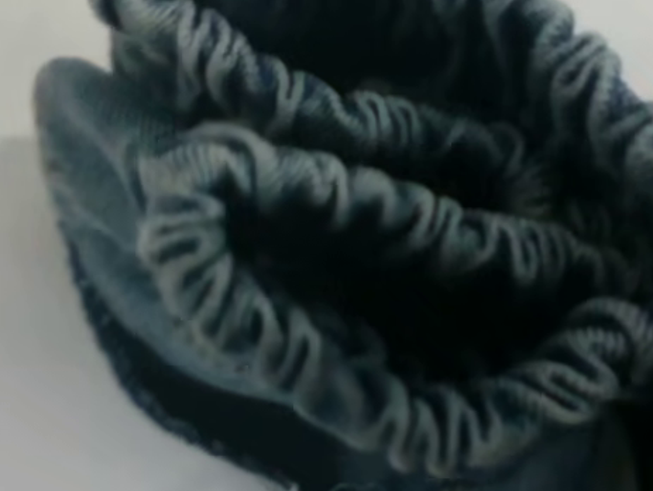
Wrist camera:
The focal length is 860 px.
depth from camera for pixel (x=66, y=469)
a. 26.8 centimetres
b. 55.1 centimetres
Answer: a. 26.8 centimetres
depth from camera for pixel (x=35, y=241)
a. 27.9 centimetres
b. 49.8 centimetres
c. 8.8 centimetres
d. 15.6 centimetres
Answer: a. 27.9 centimetres
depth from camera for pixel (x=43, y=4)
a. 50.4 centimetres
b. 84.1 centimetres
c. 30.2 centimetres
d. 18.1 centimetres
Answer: c. 30.2 centimetres
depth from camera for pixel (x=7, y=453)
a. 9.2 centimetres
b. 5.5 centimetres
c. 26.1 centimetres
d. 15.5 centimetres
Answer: c. 26.1 centimetres
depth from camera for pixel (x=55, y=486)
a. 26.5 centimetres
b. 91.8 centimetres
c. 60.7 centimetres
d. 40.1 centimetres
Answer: a. 26.5 centimetres
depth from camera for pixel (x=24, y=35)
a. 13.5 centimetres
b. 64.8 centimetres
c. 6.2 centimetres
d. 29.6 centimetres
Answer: d. 29.6 centimetres
